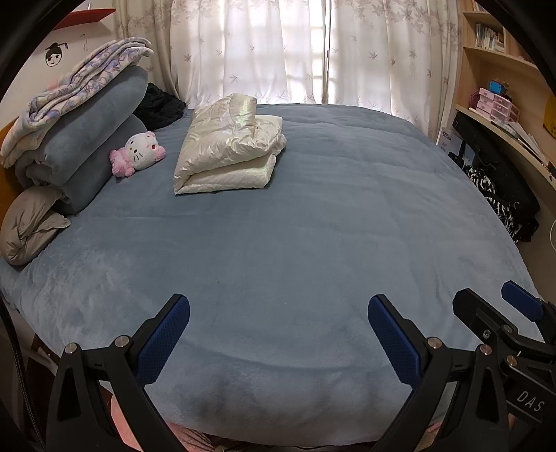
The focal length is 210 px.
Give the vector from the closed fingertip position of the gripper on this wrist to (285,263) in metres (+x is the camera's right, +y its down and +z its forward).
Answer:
(0.012, 0.000, 0.136)

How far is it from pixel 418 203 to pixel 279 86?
1122 millimetres

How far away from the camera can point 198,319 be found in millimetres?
219

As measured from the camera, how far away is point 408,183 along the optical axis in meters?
0.386

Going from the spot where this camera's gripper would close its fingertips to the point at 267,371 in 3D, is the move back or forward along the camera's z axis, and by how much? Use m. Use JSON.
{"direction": "forward", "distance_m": 0.047}

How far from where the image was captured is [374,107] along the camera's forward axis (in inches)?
37.43

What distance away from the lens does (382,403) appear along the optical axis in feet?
0.455

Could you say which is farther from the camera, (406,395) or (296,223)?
(296,223)

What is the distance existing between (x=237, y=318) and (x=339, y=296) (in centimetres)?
11.6

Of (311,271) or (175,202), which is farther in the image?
(175,202)

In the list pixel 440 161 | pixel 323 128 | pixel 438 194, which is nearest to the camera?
pixel 438 194

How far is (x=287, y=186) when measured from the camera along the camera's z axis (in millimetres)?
383

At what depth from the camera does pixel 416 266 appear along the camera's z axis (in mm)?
246

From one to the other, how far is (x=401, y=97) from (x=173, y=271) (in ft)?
4.520

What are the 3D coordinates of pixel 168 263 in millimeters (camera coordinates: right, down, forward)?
(-154, 39, 278)

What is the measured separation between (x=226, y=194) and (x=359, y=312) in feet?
0.972

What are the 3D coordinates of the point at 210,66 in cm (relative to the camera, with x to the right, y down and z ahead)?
(-44.1, -113.3, 104.3)

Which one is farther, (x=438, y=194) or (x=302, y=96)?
(x=302, y=96)

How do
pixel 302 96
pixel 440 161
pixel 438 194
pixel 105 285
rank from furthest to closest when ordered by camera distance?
pixel 302 96
pixel 440 161
pixel 438 194
pixel 105 285

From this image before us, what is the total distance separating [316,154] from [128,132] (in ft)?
2.368

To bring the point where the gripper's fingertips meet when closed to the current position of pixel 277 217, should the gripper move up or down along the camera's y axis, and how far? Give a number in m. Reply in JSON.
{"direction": "up", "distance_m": 0.063}

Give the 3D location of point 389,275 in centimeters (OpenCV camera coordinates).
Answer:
(14.3, 5.0, 24.2)

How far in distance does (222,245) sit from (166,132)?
2.890 ft

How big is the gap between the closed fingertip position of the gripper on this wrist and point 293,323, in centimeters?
10.1

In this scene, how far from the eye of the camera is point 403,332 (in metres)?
0.072

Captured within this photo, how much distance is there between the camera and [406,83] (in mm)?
846

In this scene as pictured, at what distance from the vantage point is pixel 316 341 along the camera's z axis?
0.640 ft
